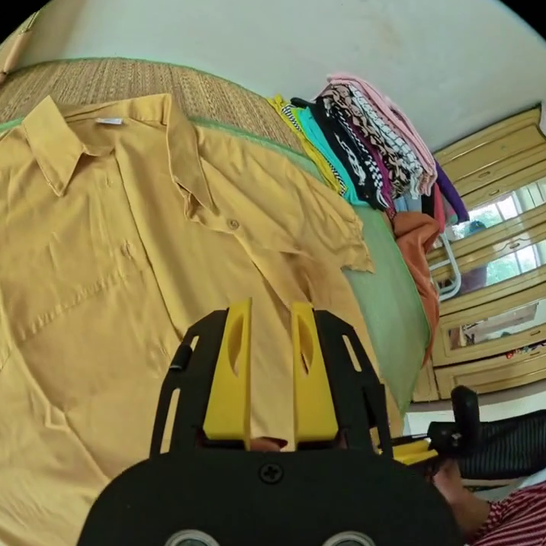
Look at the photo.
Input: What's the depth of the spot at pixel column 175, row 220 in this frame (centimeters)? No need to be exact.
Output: About 23 cm.
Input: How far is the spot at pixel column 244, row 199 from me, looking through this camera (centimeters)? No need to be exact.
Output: It's roughly 31 cm from the lens.
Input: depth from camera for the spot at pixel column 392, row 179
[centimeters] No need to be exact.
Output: Depth: 47 cm.
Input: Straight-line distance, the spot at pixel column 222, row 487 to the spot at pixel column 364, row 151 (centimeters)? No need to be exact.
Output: I get 65 cm.
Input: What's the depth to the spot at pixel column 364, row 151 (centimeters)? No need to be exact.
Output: That's 50 cm.
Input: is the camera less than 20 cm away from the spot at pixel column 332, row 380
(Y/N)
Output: Y.
